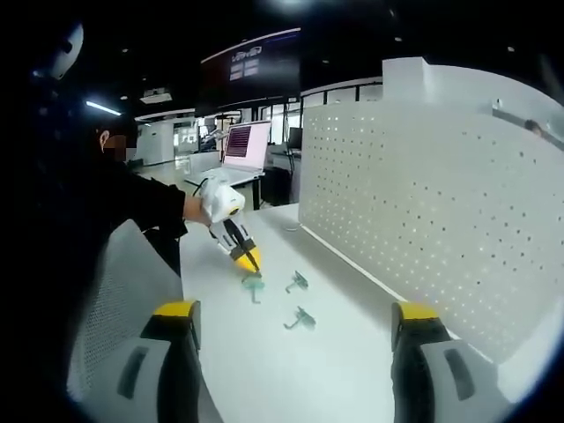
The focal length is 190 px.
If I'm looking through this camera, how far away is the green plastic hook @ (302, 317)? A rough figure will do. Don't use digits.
Twenty-nine centimetres

